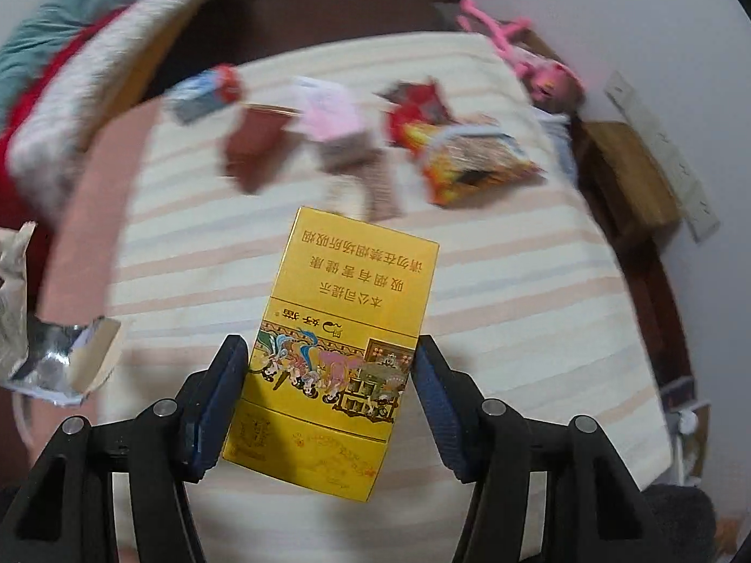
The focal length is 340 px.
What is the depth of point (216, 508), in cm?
18.8
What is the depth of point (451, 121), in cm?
27.3
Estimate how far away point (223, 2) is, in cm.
179.8
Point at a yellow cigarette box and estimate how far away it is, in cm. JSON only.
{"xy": [332, 353], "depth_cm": 10.7}
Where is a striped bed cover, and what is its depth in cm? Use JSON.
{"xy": [530, 309], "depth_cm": 21.6}
